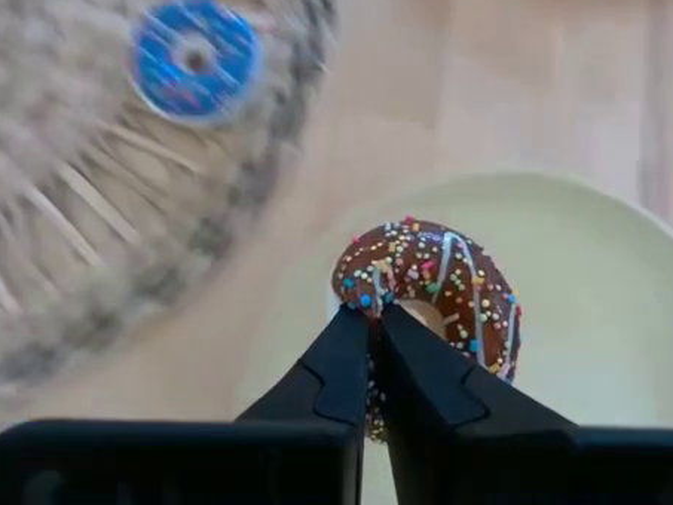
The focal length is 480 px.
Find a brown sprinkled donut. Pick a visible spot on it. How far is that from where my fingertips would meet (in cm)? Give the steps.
Where the fingertips would meet: pixel (355, 325), depth ≈ 11.0 cm
Brown sprinkled donut: pixel (410, 260), depth ≈ 10.9 cm
Ahead = object depth - fingertip depth = 10.9 - 11.0 = -0.1 cm
Right of the fingertips ≈ 1.3 cm
Down from the fingertips ≈ -1.5 cm
Distance = √(ahead² + right² + down²) = √((-0.1)² + 1.3² + (-1.5)²) = 2.0 cm
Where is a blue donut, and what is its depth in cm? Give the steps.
Location: (198, 42)
Edge pixels: (139, 33), (250, 89)
Span in the image = √((250 - 139)² + (89 - 33)²) = 124 px
Real span ≈ 5.5 cm
Distance = focal length · real span / span in the image = 480 · 5.5 / 124 = 21.3 cm
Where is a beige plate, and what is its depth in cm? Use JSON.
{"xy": [641, 357], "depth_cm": 21.3}
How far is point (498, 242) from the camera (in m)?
0.219
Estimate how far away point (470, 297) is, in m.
0.108
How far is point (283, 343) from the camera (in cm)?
20.3
